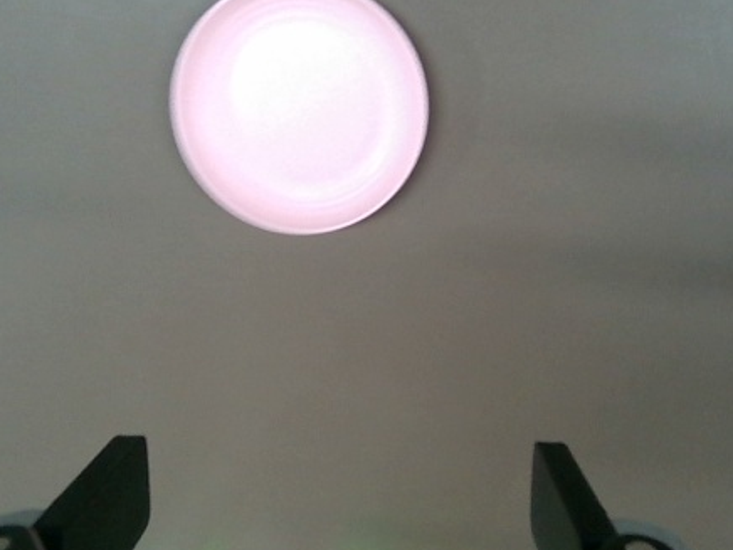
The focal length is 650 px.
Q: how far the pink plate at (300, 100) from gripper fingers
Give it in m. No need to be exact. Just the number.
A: 0.39
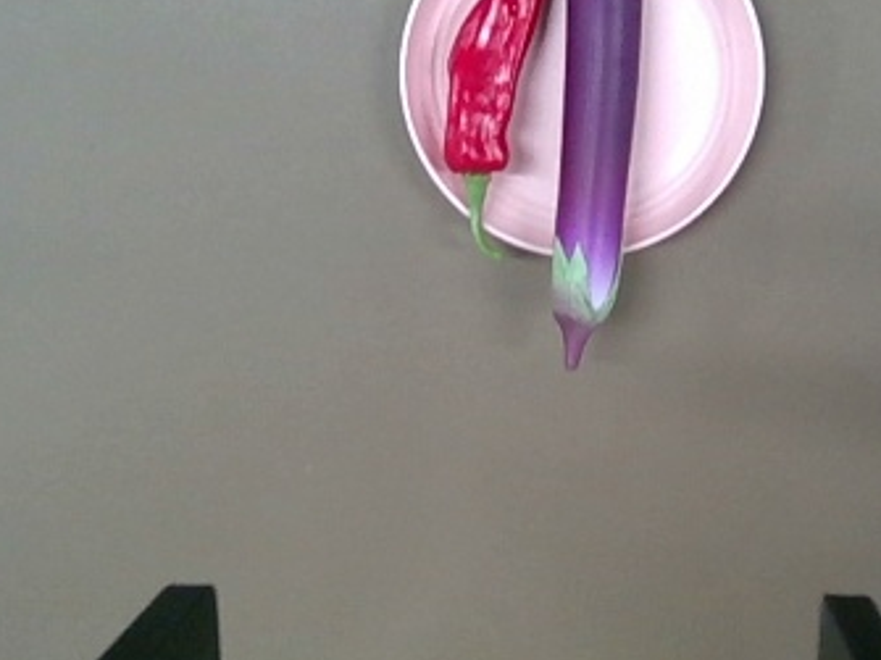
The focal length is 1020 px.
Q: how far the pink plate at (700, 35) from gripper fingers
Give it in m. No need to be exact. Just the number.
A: 0.44
